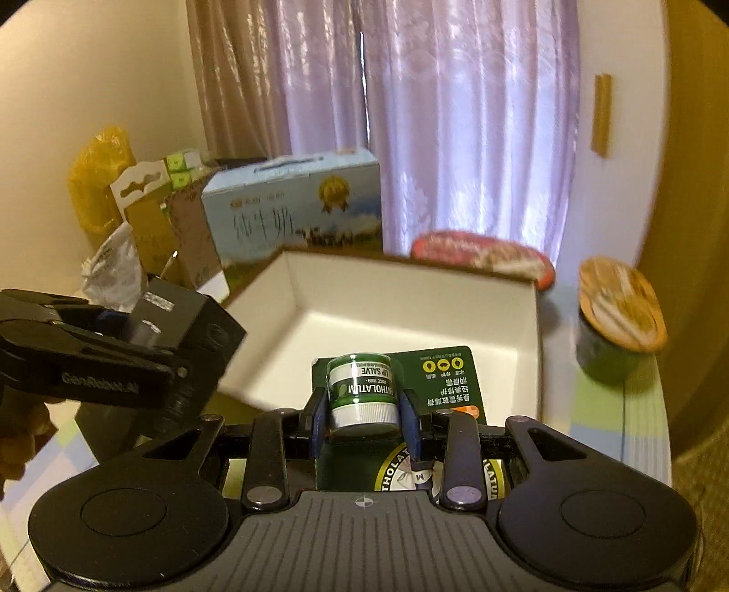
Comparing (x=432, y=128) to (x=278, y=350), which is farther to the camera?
(x=432, y=128)

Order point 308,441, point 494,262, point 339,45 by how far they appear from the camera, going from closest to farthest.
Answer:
point 308,441
point 494,262
point 339,45

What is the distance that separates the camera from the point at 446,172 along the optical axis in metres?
1.265

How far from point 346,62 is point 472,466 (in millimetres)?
1474

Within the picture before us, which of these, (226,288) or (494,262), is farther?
(226,288)

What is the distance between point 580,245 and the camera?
0.881 meters

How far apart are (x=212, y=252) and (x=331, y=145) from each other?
688 mm

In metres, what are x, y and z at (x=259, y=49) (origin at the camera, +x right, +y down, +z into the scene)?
(-0.481, -1.229, 1.172)

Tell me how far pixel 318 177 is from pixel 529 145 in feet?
3.188

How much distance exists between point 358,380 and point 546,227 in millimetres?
1329

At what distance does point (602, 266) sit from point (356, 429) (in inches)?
18.40

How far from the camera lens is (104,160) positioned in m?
1.057

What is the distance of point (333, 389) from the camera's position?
0.434ft

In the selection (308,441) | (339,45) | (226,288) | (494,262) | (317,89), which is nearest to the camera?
(308,441)

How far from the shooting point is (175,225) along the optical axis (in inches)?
40.70

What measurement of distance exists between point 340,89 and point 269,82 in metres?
0.362

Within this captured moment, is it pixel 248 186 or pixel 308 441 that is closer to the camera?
pixel 308 441

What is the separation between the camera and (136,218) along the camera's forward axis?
1033mm

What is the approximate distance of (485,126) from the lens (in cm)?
107.2

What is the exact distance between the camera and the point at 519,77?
897mm

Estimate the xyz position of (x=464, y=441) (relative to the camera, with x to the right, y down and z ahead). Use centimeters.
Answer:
(2.5, 3.1, 7.8)

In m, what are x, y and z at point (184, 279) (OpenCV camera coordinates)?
(-0.667, -0.132, 1.149)

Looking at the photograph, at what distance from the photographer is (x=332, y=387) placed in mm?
133
